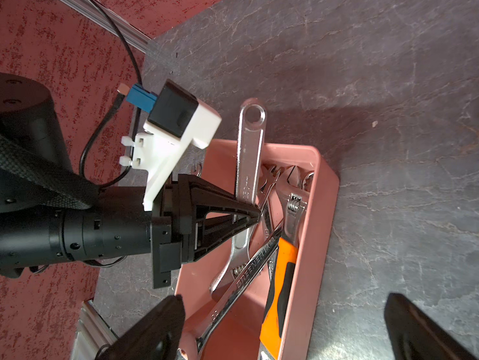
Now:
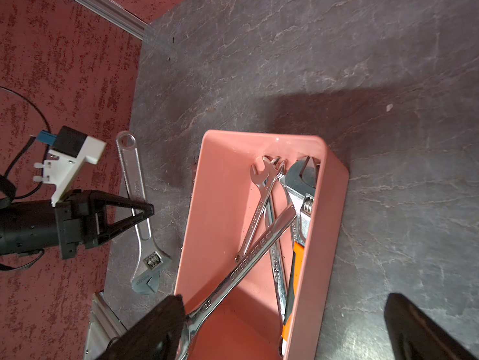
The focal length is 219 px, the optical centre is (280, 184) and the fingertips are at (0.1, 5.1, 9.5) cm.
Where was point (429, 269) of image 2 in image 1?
[410, 265]
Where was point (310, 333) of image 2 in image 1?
[303, 329]
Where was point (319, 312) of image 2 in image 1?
[312, 308]
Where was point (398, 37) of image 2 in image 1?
[382, 64]
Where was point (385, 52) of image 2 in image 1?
[371, 76]
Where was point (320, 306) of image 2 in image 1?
[313, 304]
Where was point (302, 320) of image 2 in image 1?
[295, 317]
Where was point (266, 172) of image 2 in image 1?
[264, 179]
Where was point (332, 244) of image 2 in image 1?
[324, 245]
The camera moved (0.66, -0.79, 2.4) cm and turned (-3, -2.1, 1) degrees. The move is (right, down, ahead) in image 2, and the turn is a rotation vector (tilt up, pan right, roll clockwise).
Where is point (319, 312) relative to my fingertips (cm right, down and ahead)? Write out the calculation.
Match in image 1: (312, 308)
Lens distortion: small
With the camera's turn undone = (312, 308) rotated by (3, 2.1, -1) degrees = (321, 293)
Shift in y = 293 − 312 = -19 px
Pixels from centre = 293 − 184 = 109 px
Depth = (focal length × move down − pixels from centre × move ahead) / shift = (219 × (-0.79) − 109 × 2.4) / (-19) = (-173.01 − 261.6) / (-19) = -434.61 / (-19) = 22.9 cm
Right of the camera ≈ 4.1 cm
Down from the camera ≈ 12.5 cm
From the fingertips = (right, down, depth) − fingertips = (4.1, 12.5, 22.9) − (0.1, 5.1, 9.5) = (4.0, 7.4, 13.4) cm
Between the fingers? no
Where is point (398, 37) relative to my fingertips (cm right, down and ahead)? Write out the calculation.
Match in image 1: (382, 64)
Lens distortion: small
With the camera's turn undone = (382, 64) rotated by (3, 2.1, -1) degrees = (393, 44)
Shift in y = 44 − 37 = 7 px, too small to triangulate
Depth ≈ 22.5 cm
Right of the camera ≈ 12.1 cm
Down from the camera ≈ -14.1 cm
From the fingertips = (right, down, depth) − fingertips = (12.1, -14.1, 22.5) − (0.1, 5.1, 9.5) = (12.0, -19.2, 13.0) cm
Between the fingers? no
